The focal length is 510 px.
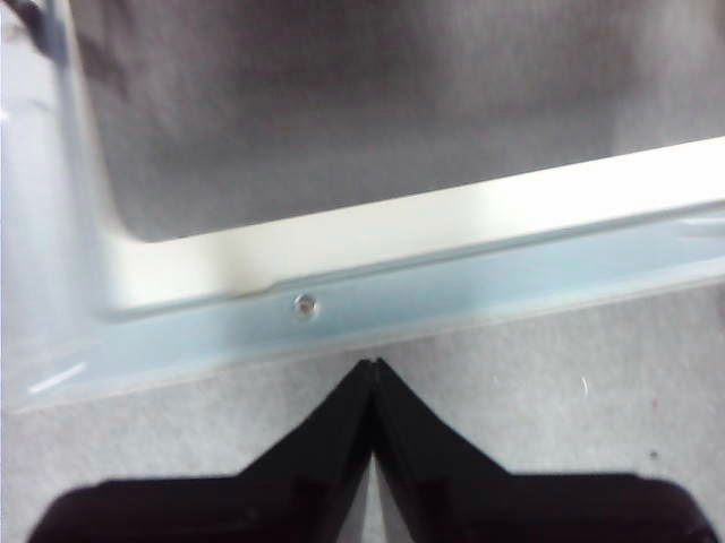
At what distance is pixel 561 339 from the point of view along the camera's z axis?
23.7cm

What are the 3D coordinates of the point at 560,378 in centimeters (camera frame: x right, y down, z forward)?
(8.8, 5.0, 24.0)

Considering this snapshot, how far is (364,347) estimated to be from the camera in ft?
0.76

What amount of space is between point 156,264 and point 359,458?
0.16 m

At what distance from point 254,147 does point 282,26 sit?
0.05 m

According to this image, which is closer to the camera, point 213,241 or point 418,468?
point 418,468

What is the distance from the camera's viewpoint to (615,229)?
0.23 meters

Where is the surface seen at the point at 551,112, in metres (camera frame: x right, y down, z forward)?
(0.077, -0.069, 0.221)

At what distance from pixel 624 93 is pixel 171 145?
0.19 m

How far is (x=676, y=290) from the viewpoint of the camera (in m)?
0.24

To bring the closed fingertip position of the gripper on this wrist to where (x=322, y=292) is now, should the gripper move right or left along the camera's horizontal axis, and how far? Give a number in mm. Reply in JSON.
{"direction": "left", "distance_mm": 22}

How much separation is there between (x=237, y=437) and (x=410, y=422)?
16.7 cm

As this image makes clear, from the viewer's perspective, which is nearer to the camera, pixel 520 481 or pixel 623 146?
pixel 520 481

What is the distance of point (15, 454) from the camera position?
23.7cm

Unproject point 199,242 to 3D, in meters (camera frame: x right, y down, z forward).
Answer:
(-0.073, -0.013, 0.220)

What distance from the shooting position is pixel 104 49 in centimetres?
21.0

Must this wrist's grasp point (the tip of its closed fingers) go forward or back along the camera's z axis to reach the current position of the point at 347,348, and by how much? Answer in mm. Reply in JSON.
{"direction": "forward", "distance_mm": 110}

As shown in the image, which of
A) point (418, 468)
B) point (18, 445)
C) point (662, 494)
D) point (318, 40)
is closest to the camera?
point (662, 494)

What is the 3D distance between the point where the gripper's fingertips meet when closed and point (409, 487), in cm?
4.7

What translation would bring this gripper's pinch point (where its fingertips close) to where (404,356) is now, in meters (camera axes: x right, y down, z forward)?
(0.015, 0.009, 0.113)

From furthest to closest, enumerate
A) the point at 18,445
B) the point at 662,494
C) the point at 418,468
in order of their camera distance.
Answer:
the point at 18,445 > the point at 418,468 > the point at 662,494

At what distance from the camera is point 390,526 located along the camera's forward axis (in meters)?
0.10

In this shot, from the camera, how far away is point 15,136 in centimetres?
21.4

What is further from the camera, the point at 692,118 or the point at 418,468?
the point at 692,118

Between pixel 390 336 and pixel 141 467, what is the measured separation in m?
0.13

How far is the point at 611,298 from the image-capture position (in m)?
0.23

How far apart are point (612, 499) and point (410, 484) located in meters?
0.03
